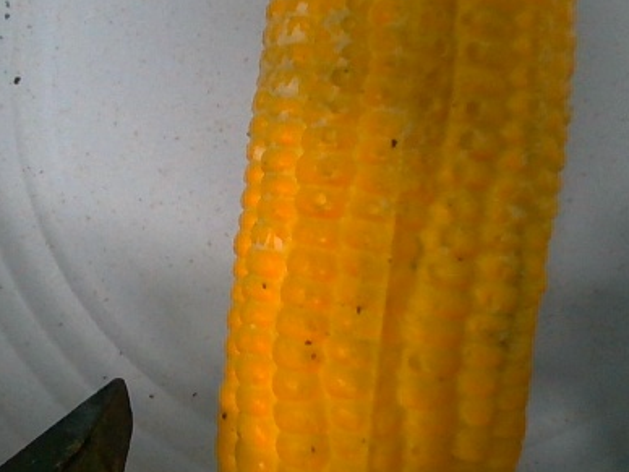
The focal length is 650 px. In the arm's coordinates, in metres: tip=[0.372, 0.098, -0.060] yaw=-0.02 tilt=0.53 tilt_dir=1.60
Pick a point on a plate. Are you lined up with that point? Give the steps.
Plate: at (36, 25)
Going straight down, the gripper lands at: (382, 395)
Gap right in the image ≈ -0.068 m
Gap up in the image ≈ 0.066 m
Image right, in the arm's axes = (cos(yaw), sin(yaw)) = (cos(-0.02), sin(-0.02)) = (1.000, -0.020)
Image up, in the arm's axes = (-sin(yaw), cos(yaw)) = (0.020, 1.000)
Move = gap right × image right + gap up × image up = -0.068 × (1.000, -0.020) + 0.066 × (0.020, 1.000) = (-0.067, 0.067) m
New position = tip + move = (0.372, 0.098) + (-0.067, 0.067) = (0.305, 0.165) m
Length of the move = √((-0.067)² + 0.067²) = 0.095 m
Lined up (within 0.02 m)? 0.095 ≥ 0.02, so no
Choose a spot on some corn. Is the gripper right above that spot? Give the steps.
Corn: at (412, 117)
Going straight down, the gripper lands at: (382, 395)
Gap right in the image ≈ 0.002 m
Gap up in the image ≈ 0.039 m
Image right, in the arm's axes = (cos(yaw), sin(yaw)) = (cos(-0.02), sin(-0.02)) = (1.000, -0.020)
Image up, in the arm's axes = (-sin(yaw), cos(yaw)) = (0.020, 1.000)
Move = gap right × image right + gap up × image up = 0.002 × (1.000, -0.020) + 0.039 × (0.020, 1.000) = (0.003, 0.039) m
New position = tip + move = (0.372, 0.098) + (0.003, 0.039) = (0.375, 0.137) m
Length of the move = √(0.003² + 0.039²) = 0.039 m
Lined up (within 0.02 m)? 0.039 ≥ 0.02, so no
